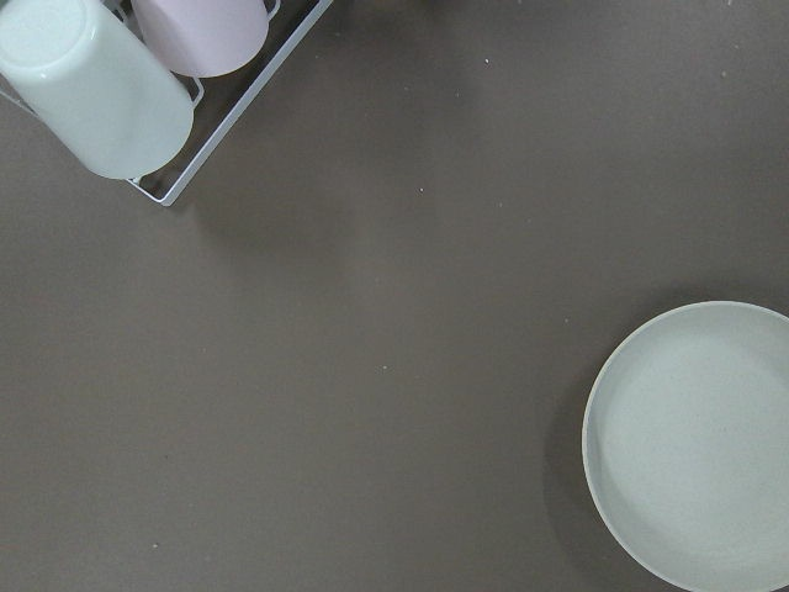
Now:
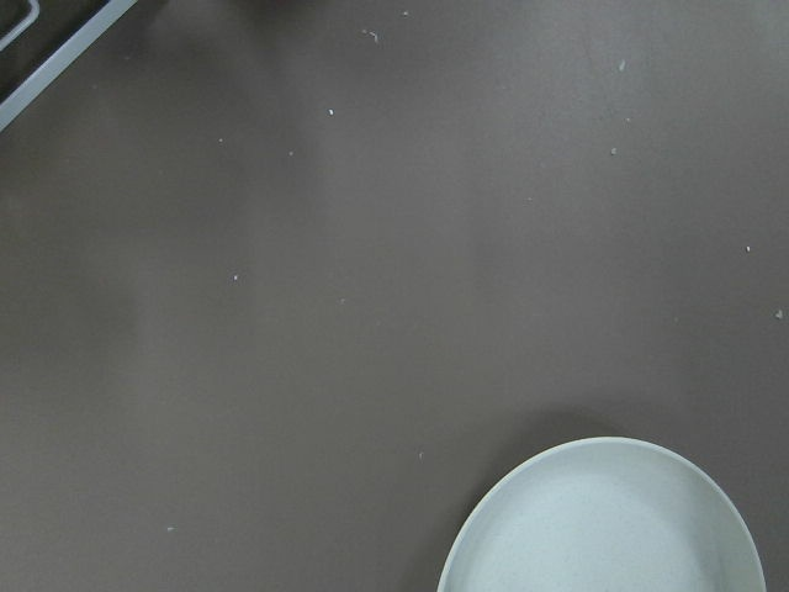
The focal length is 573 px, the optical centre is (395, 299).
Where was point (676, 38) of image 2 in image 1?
out of view
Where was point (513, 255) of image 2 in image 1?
[640, 168]
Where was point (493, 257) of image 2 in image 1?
[627, 169]
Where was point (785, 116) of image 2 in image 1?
out of view
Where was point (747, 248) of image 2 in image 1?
out of view
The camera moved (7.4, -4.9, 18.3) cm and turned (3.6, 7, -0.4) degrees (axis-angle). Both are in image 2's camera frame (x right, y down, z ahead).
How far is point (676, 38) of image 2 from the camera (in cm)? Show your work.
Same point in image 1: out of view, so can't triangulate
Estimated depth: about 30.6 cm
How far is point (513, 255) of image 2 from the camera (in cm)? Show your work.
Same point in image 1: (640, 168)
Lens distortion: small
Corrected for the turn = (640, 168) rotated by (-3.6, -7, 0.4) degrees = (559, 212)
Disparity in x = 559 - 513 = 46 px
Pixels from centre = 559 - 395 = 164 px
Depth = (focal length * move right - pixels from centre * move ahead) / disparity = (573 * 7.4 - 164 * 18.3) / 46 = (4240.2 - 3001.2) / 46 = 1239 / 46 = 26.9 cm
